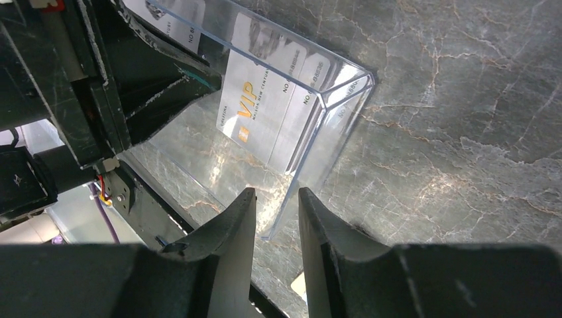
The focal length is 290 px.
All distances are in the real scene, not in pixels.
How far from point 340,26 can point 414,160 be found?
0.085 metres

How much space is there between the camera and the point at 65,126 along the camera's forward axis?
4.76 inches

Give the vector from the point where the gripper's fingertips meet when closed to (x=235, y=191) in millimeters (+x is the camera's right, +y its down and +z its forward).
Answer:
(-40, 12, 117)

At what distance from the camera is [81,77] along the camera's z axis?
120mm

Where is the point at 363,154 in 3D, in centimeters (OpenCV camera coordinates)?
(5.2, -0.4, 17.6)

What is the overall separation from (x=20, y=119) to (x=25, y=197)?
0.293 m

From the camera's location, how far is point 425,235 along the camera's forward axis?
172mm

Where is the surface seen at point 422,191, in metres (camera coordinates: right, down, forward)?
(0.082, 0.018, 0.163)

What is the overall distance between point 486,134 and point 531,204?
4.0cm

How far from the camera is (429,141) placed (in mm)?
151

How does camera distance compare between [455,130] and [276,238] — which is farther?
[276,238]

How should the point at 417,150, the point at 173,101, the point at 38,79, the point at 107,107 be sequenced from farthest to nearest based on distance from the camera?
the point at 173,101
the point at 417,150
the point at 107,107
the point at 38,79

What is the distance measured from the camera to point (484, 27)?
4.76 inches

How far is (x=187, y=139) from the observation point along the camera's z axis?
0.922ft

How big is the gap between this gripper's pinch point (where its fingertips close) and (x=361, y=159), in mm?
62

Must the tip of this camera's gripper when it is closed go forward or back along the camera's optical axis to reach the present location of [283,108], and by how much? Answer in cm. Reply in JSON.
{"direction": "forward", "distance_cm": 3.7}

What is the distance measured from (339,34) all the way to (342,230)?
11.5 centimetres

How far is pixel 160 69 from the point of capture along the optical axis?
0.516 feet

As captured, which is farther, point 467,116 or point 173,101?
point 173,101

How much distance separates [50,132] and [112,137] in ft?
1.577

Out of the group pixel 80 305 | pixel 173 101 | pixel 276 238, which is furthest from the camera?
pixel 276 238

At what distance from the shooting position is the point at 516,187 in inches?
5.35

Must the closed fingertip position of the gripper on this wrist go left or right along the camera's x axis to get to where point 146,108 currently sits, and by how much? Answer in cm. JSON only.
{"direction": "left", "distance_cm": 7.7}

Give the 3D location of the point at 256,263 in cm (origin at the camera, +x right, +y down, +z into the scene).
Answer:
(-2.3, 10.5, 29.1)

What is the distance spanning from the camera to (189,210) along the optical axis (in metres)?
0.332

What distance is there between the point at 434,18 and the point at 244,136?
0.144 m

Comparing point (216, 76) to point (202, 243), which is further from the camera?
point (216, 76)
